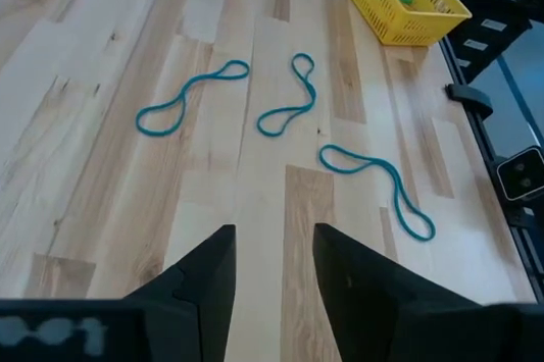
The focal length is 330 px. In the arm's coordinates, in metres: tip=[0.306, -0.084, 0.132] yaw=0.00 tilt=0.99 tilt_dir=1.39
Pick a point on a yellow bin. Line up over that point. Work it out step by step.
Yellow bin: at (414, 24)
Going straight down, the gripper lands at: (211, 328)
Offset right in the image ≈ 0.227 m
Offset up in the image ≈ 0.356 m
Image right, in the arm's axes = (cos(yaw), sin(yaw)) = (cos(0.00), sin(0.00)) = (1.000, 0.000)
Image up, in the arm's axes = (-sin(yaw), cos(yaw)) = (0.000, 1.000)
Move = offset right × image right + offset up × image up = 0.227 × (1.000, 0.000) + 0.356 × (0.000, 1.000) = (0.227, 0.356) m
New position = tip + move = (0.306, -0.084) + (0.227, 0.356) = (0.533, 0.272) m
Length of the move = √(0.227² + 0.356²) = 0.422 m
Lined up before the move (within 0.02 m)? 0.422 ≥ 0.02, so no
